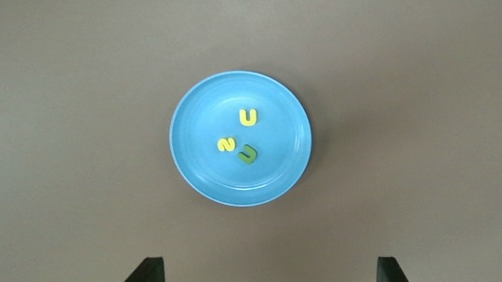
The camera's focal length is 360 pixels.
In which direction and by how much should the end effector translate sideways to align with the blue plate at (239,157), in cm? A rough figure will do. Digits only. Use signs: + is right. -7
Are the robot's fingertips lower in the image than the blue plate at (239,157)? yes
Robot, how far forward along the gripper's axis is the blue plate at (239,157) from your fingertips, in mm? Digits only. 361
